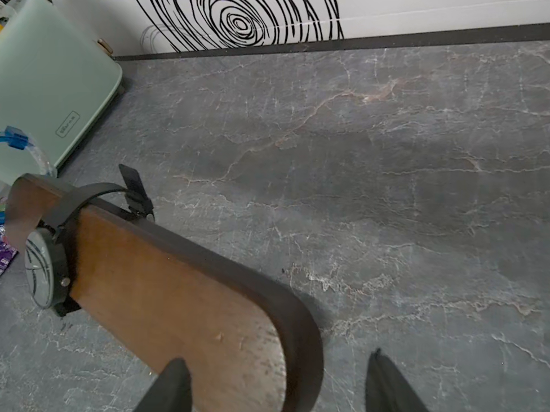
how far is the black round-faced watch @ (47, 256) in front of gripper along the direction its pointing 3.3 in
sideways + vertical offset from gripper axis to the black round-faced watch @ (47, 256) Left 4.6 in, then down 1.5 in
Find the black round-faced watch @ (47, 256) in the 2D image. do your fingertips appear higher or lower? Lower
